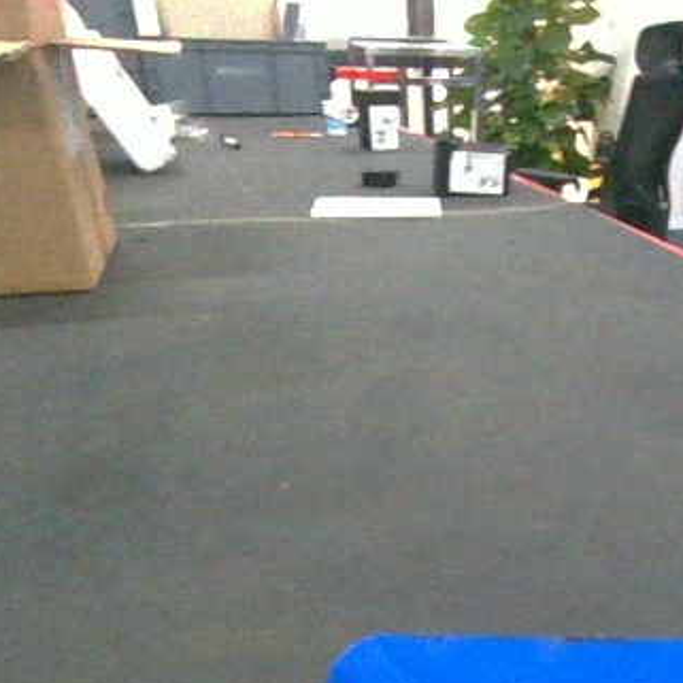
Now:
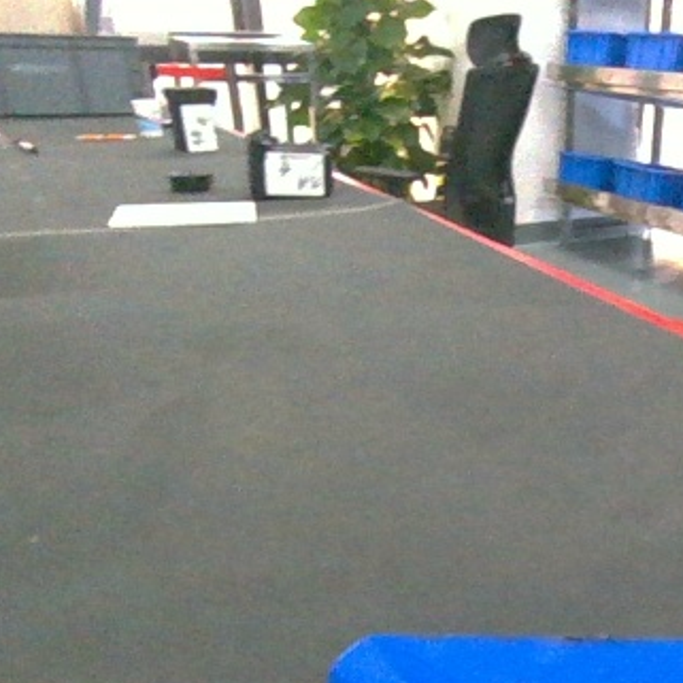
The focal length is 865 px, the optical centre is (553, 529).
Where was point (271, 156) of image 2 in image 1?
[457, 155]
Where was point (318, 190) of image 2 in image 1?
[497, 188]
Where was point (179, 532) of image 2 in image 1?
[408, 489]
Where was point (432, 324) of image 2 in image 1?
[618, 318]
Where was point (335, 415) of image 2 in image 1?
[534, 396]
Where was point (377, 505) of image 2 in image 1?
[583, 479]
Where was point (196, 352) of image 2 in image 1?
[402, 332]
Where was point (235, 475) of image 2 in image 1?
[450, 443]
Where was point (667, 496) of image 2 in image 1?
out of view
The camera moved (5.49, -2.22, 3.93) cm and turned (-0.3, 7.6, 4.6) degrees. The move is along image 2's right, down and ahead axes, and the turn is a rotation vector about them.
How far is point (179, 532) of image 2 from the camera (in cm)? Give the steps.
Match in image 1: (408, 489)
Lens distortion: small
Without the rotation = (408, 489) rotated by (0.3, -7.6, -4.6) degrees = (284, 500)
Shift in x = 284 − 179 = 105 px
Pixels from centre = 284 − 553 = -269 px
Depth = (focal length × move right − pixels from centre × move ahead) / shift = (865 × 5.49 − (-269) × 3.93) / 105 = (4748.85 − (-1057.17)) / 105 = 5806.02 / 105 = 55.3 cm
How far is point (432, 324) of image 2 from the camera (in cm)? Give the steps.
Match in image 1: (618, 318)
Lens distortion: small
Without the rotation = (618, 318) rotated by (0.3, -7.6, -4.6) degrees = (486, 313)
Shift in x = 486 − 432 = 54 px
Pixels from centre = 486 − 553 = -67 px
Depth = (focal length × move right − pixels from centre × move ahead) / shift = (865 × 5.49 − (-67) × 3.93) / 54 = (4748.85 − (-263.31)) / 54 = 5012.16 / 54 = 92.8 cm
